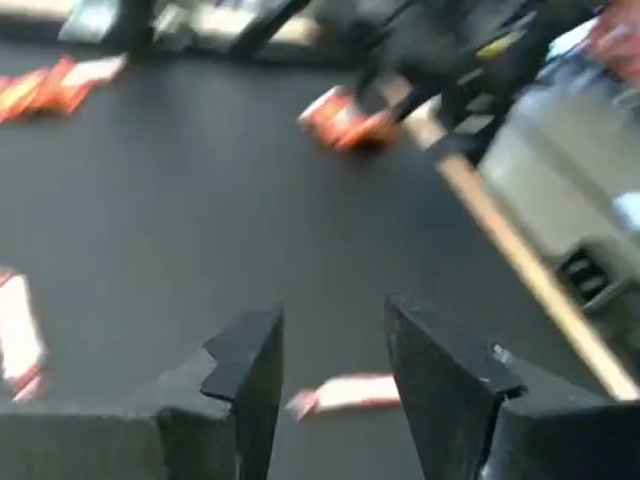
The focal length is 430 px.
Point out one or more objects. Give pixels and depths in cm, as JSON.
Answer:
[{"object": "pale stick", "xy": [346, 392], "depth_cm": 26.5}]

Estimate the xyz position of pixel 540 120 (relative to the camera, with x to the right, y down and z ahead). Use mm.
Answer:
(1415, -767, 2854)

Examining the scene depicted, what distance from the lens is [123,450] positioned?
0.109 ft

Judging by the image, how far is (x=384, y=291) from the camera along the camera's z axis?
0.34 m

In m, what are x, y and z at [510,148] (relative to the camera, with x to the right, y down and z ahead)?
(1.050, -0.506, 2.456)

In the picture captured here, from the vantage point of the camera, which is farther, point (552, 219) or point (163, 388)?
point (552, 219)

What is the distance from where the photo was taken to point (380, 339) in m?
0.31

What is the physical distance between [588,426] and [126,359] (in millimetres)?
259

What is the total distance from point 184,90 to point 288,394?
38.6cm

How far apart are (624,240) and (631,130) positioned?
146.9 cm

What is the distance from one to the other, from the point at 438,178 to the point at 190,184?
10.41 inches

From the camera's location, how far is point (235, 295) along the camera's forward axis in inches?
12.01

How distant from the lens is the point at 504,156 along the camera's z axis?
2.38 m

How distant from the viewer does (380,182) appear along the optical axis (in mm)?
449

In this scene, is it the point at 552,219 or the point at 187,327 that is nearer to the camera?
the point at 187,327

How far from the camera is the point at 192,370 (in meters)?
0.07

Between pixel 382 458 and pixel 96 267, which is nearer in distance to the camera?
pixel 382 458

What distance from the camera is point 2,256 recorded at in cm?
28.3
